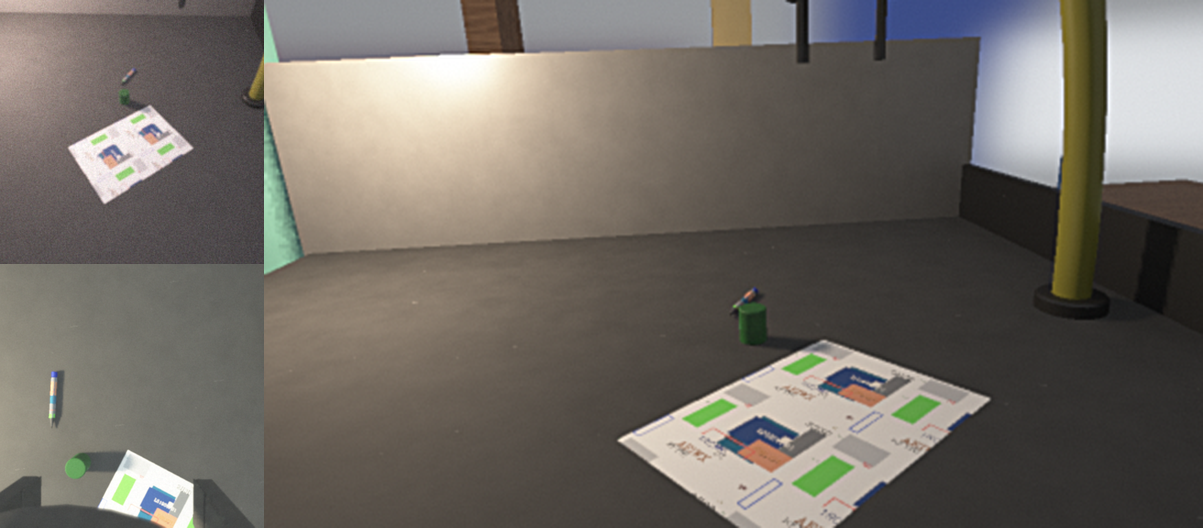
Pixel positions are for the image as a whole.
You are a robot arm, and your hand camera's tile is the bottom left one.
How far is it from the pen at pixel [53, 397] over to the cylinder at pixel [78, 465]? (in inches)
Straight line: 5.0 in.
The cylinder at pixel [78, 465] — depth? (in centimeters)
Its depth is about 41.0 cm.
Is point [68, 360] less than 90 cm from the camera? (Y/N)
Y
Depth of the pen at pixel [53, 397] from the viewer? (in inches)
17.6 in or so.
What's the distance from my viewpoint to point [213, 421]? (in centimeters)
Depth: 44.8 cm.
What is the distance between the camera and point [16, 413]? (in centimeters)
I'd say 46.0 cm.
